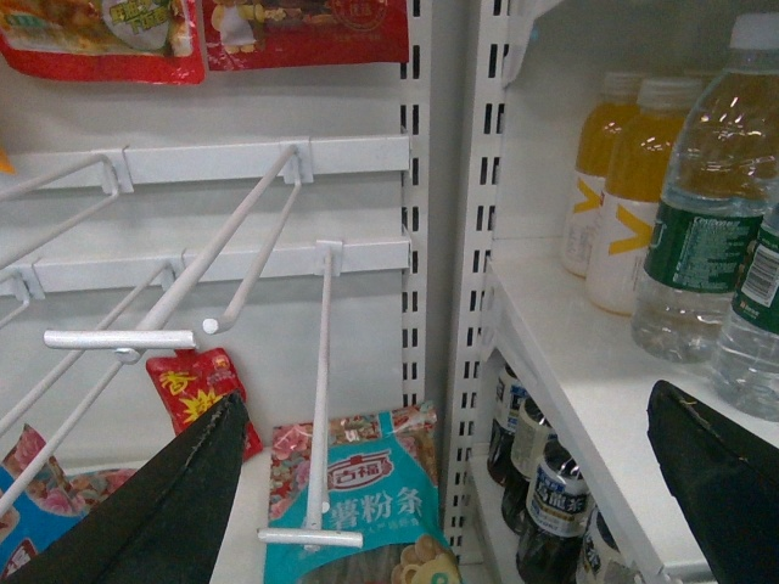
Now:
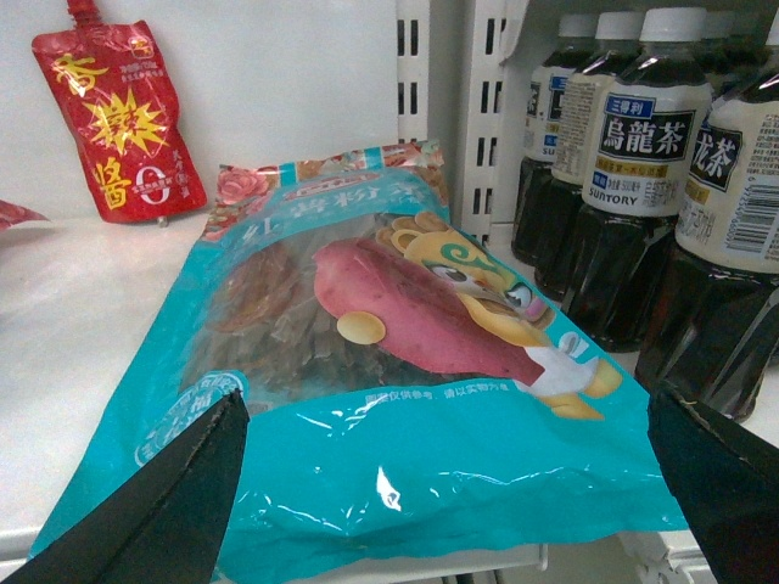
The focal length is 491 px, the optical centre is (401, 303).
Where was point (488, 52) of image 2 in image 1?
[478, 230]
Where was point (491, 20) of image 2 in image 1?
[480, 207]
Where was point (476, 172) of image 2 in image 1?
[468, 316]
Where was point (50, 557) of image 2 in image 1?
on the gripper
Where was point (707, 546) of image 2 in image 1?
on the gripper
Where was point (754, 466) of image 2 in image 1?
on the gripper
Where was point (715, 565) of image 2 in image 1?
on the gripper
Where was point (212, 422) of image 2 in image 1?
on the gripper
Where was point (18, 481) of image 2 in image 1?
out of view
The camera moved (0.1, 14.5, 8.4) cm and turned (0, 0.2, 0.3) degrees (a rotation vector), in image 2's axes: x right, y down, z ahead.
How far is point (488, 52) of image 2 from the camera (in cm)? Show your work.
Same point in image 1: (478, 230)
Lens distortion: small
Corrected for the turn = (478, 230) rotated by (0, -0.2, -0.3) degrees = (476, 230)
Disparity in y = 230 - 52 = 178 px
Pixels from centre = 230 - 303 = -73 px
Depth = (focal length * move down - pixels from centre * move ahead) / disparity = (491 * 14.5 - (-73) * 8.4) / 178 = (7119.5 - (-613.2)) / 178 = 7732.7 / 178 = 43.4 cm
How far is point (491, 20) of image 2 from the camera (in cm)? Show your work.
Same point in image 1: (480, 207)
Lens distortion: small
Corrected for the turn = (480, 207) rotated by (0, -0.2, -0.3) degrees = (478, 207)
Disparity in y = 207 - 20 = 187 px
Pixels from centre = 207 - 303 = -96 px
Depth = (focal length * move down - pixels from centre * move ahead) / disparity = (491 * 14.5 - (-96) * 8.4) / 187 = (7119.5 - (-806.4)) / 187 = 7925.9 / 187 = 42.4 cm
